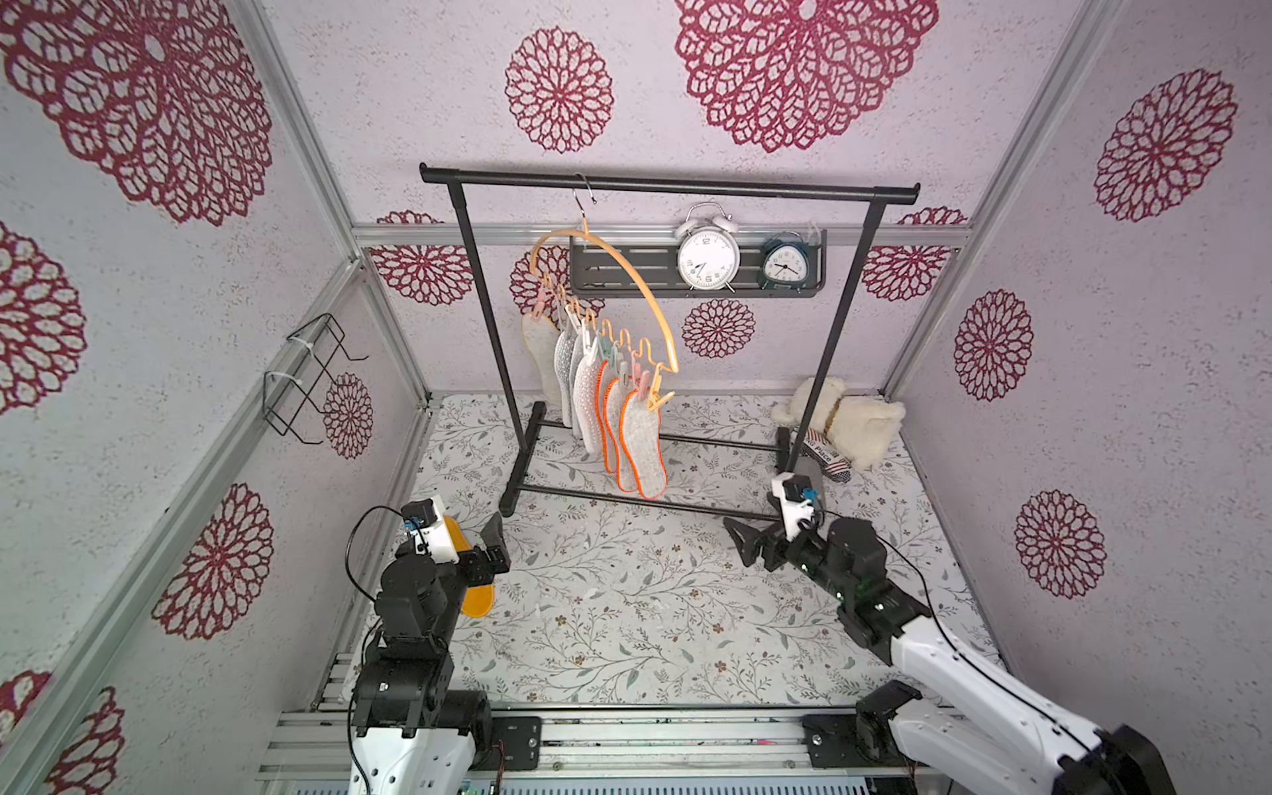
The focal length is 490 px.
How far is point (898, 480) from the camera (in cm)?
107.7
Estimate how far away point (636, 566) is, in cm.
94.7
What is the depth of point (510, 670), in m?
0.83
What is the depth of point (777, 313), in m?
1.11
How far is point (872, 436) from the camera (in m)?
1.03
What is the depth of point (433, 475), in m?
1.08
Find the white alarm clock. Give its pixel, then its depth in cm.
(707, 258), 88.7 cm
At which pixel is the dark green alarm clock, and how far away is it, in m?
(786, 264), 0.917 m
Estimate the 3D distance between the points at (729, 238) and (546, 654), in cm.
80.1
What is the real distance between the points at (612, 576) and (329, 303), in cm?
70.8
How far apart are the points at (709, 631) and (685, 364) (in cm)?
63.9
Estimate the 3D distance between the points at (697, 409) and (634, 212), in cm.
47.6
